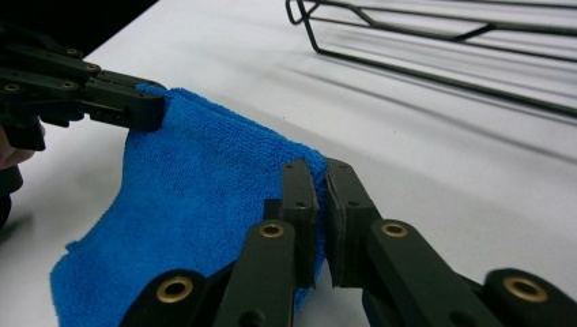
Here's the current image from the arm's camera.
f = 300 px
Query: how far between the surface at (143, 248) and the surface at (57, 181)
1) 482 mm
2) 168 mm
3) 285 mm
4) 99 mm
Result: 2) 168 mm
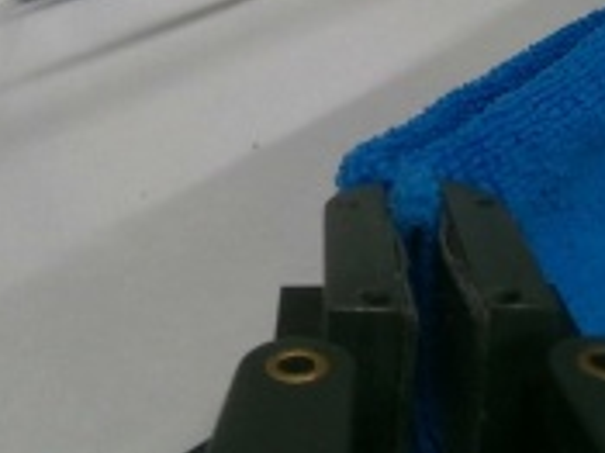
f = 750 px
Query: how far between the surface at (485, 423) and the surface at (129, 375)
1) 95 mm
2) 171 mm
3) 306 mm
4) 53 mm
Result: 1) 95 mm
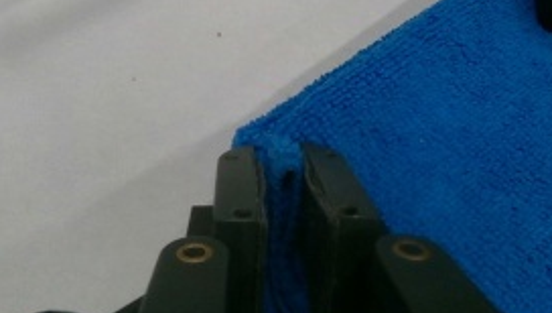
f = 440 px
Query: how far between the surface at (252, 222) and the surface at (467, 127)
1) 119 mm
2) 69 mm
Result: 2) 69 mm
